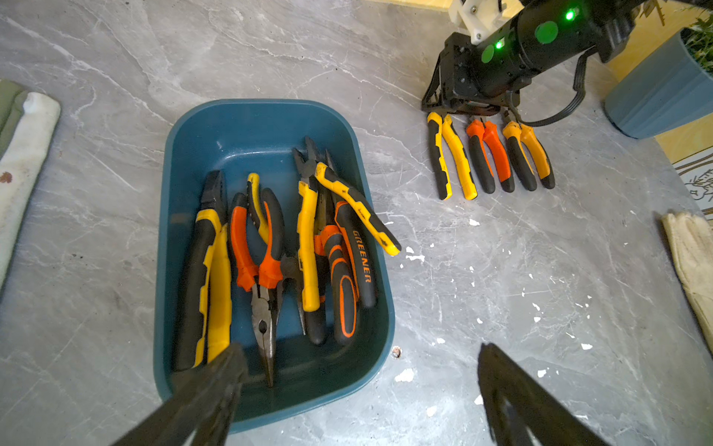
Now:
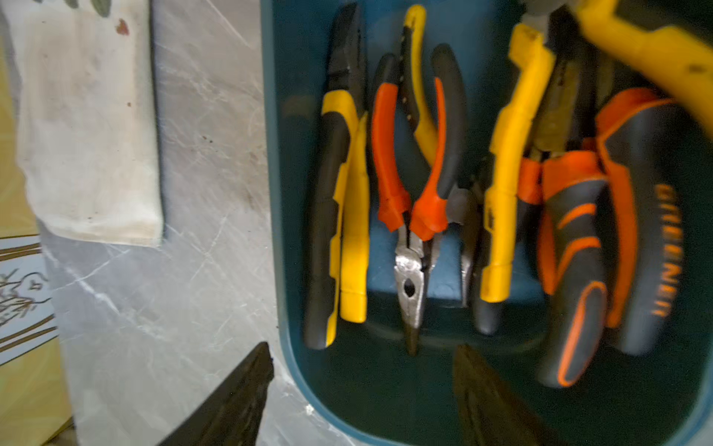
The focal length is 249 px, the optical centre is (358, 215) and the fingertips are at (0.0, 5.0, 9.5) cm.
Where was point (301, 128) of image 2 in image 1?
[182, 225]
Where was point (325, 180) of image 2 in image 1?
[197, 253]
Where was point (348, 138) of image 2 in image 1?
[214, 233]
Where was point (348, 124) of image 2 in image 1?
[214, 225]
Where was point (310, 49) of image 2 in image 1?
[190, 191]
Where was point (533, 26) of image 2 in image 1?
[304, 181]
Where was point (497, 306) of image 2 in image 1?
[319, 324]
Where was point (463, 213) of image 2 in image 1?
[292, 271]
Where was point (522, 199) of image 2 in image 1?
[317, 253]
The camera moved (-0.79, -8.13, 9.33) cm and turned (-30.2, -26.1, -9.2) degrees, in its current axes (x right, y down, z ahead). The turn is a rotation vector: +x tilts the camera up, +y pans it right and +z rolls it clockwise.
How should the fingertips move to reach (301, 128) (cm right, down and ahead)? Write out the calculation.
Match in image 1: (182, 225)
Lens distortion: small, but non-square pixels can throw off triangulation
Estimated depth ≈ 11.6 cm
Right of the camera ≈ -2.7 cm
Down from the camera ≈ -3.8 cm
Offset = (right, down, depth) − fingertips = (-2.7, -3.8, 11.6) − (0.0, 5.0, 9.5) = (-2.7, -8.8, 2.1) cm
Would closing now pinch that exact spot? no
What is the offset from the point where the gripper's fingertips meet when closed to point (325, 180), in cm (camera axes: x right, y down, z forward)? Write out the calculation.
Match in image 1: (197, 253)
Lens distortion: small, but non-square pixels can throw off triangulation
Estimated depth ≈ 12.2 cm
Right of the camera = (x − centre x) × depth ÷ focal length = (325 − 358) × 12.2 ÷ 249 = -1.6 cm
Down from the camera = (y − centre y) × depth ÷ focal length = (180 − 215) × 12.2 ÷ 249 = -1.7 cm
Offset = (right, down, depth) − fingertips = (-1.6, -1.7, 12.2) − (0.0, 5.0, 9.5) = (-1.6, -6.7, 2.7) cm
Would closing now pinch that exact spot? no
